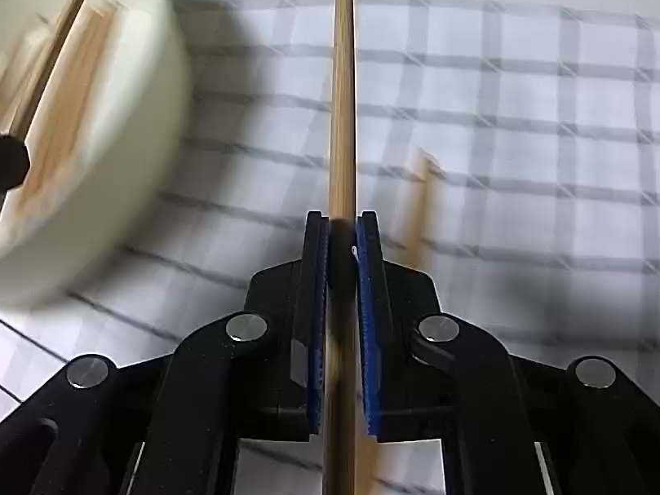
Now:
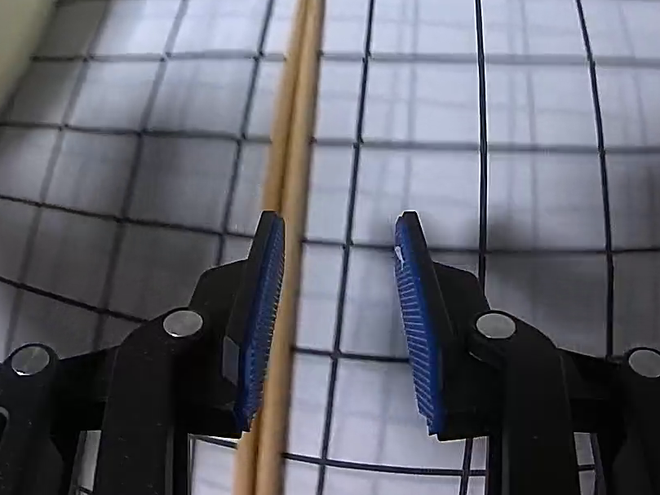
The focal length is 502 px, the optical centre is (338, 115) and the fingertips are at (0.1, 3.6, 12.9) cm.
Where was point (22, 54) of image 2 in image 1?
[149, 185]
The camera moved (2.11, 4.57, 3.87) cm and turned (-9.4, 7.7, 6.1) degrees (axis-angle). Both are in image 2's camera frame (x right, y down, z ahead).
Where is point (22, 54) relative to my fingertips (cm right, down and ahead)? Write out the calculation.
Same point in image 1: (149, 185)
Lens distortion: too large to triangulate
Depth by eye: about 22.4 cm
Right of the camera: about -16.5 cm
Down from the camera: about -3.2 cm
Offset = (right, down, depth) - fingertips = (-16.5, -3.2, 22.4) - (0.1, 3.6, 12.9) = (-16.6, -6.8, 9.5) cm
Would the fingertips close on that exact spot? no
